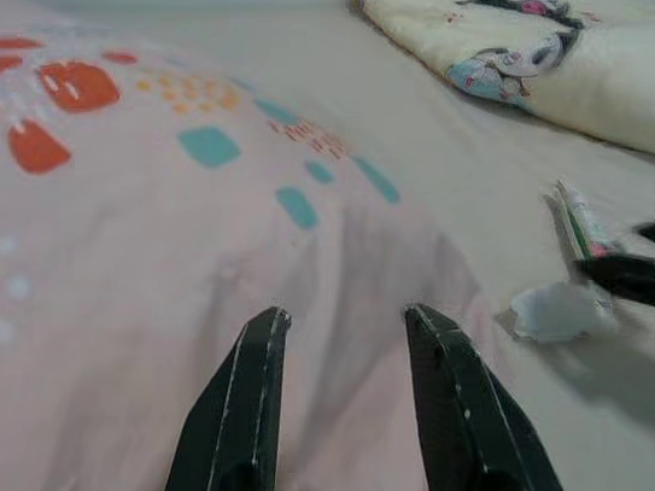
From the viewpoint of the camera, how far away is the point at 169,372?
16.1 centimetres

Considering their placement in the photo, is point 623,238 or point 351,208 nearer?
point 351,208

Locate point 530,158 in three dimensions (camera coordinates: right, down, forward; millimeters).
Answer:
(233, -99, 569)

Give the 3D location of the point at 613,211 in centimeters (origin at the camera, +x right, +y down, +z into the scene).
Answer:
(29.2, -3.4, 50.8)

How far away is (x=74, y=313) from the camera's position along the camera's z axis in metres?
0.154

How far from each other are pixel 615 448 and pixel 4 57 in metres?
0.416

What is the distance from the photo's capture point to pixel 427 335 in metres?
0.096

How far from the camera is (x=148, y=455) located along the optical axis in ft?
0.491

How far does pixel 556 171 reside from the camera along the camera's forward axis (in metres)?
0.556

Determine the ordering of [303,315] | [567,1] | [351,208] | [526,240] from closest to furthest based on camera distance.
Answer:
[303,315]
[351,208]
[526,240]
[567,1]

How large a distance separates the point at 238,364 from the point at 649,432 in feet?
1.146

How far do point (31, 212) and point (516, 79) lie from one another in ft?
1.920

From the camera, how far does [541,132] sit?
0.627 metres

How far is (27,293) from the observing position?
0.500 feet

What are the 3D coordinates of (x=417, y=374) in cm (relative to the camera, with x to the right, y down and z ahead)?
(1.9, 2.7, 10.2)

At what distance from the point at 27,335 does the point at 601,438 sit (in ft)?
1.093

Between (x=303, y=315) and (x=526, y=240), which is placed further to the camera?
(x=526, y=240)

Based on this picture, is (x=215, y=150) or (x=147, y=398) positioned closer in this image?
(x=147, y=398)

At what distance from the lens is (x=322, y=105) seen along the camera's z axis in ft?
1.988

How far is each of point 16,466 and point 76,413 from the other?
19mm

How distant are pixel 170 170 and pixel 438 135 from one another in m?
0.440

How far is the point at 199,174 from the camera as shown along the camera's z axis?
20.7cm

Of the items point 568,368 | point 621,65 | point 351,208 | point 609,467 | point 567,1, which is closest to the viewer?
point 351,208
